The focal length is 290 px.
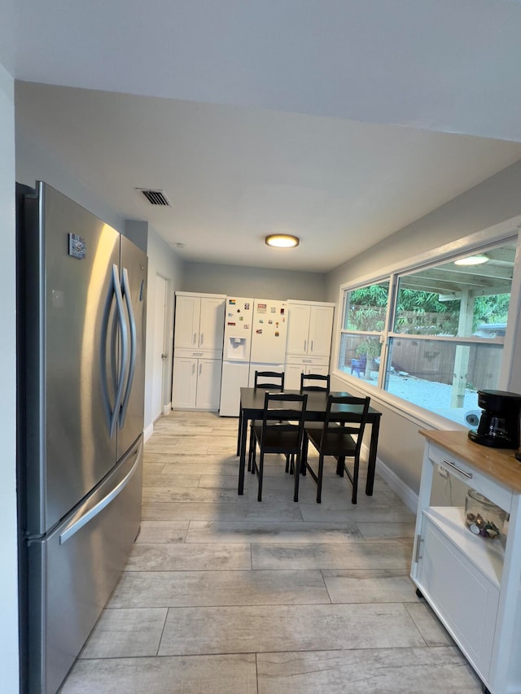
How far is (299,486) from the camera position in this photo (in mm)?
2744

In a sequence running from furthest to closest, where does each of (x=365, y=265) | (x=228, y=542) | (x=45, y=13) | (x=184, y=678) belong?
1. (x=365, y=265)
2. (x=228, y=542)
3. (x=184, y=678)
4. (x=45, y=13)

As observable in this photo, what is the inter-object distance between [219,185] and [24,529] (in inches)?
88.8

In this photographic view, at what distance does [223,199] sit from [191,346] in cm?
275

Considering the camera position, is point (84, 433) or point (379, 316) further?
point (379, 316)

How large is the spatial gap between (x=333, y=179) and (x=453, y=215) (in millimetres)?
1004

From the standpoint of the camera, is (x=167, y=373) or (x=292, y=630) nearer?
(x=292, y=630)

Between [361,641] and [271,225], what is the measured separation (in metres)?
3.11

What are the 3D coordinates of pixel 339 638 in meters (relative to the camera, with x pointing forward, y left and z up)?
(1.42, -0.38, -1.41)

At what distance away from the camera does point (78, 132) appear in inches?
66.1

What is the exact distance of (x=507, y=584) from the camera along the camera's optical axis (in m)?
1.14

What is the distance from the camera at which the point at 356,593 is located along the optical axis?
65.7 inches

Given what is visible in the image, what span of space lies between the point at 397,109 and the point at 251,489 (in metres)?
2.75

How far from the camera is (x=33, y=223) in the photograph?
94 centimetres

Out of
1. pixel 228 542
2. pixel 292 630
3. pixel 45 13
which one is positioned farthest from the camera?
pixel 228 542

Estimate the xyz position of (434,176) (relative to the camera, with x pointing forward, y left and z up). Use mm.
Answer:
(1924, -1139, 1115)

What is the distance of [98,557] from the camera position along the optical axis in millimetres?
1379

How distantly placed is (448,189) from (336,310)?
106 inches

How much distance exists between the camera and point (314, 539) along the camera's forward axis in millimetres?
2078

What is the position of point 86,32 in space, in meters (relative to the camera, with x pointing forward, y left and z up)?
(0.72, 0.42, 0.77)

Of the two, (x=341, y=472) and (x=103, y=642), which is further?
(x=341, y=472)

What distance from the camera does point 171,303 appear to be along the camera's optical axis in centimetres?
459

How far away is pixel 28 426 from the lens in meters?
0.99
